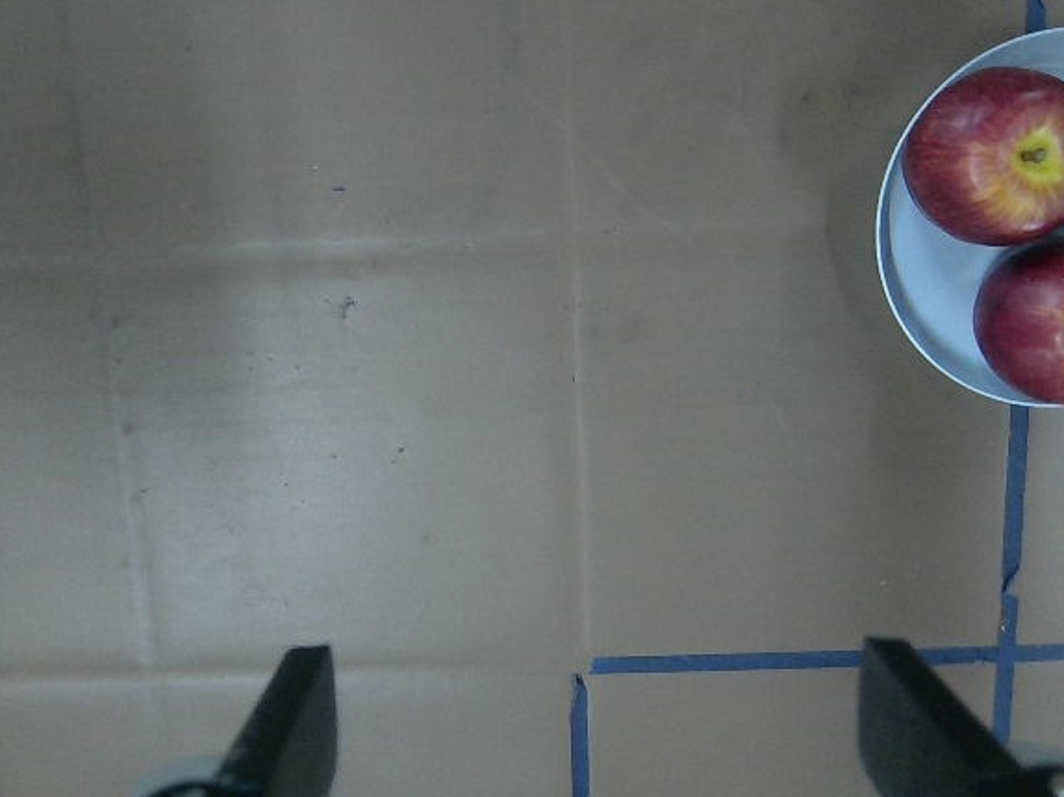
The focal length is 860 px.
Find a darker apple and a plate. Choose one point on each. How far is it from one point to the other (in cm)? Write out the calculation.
Darker apple: pixel (1003, 149), depth ~ 36.1 cm
Plate: pixel (929, 269), depth ~ 42.9 cm
Difference in the image plane ~ 4.4 cm
Depth difference = 42.9 - 36.1 = 6.8 cm
Straight-line distance = sqrt(difference in the image plane**2 + depth difference**2) = sqrt(4.4**2 + 6.8**2) = 8.1 cm
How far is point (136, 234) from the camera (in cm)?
44.8
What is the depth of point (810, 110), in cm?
43.0
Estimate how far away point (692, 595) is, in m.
0.475
